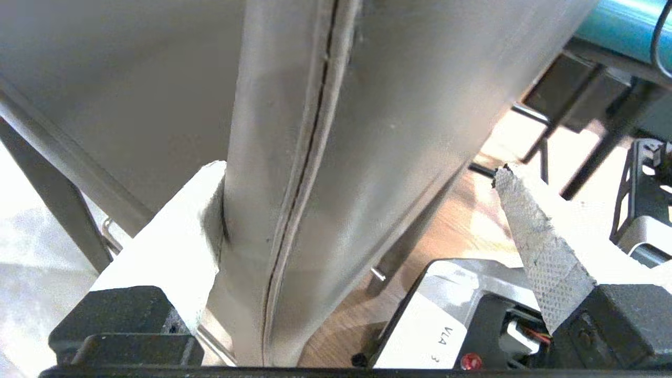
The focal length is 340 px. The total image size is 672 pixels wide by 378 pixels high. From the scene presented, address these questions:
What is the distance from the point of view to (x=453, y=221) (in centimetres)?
95.2

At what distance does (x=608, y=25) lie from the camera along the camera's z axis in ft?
1.80

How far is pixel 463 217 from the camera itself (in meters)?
0.97

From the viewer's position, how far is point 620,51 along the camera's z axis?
22.13 inches

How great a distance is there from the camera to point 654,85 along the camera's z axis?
613mm
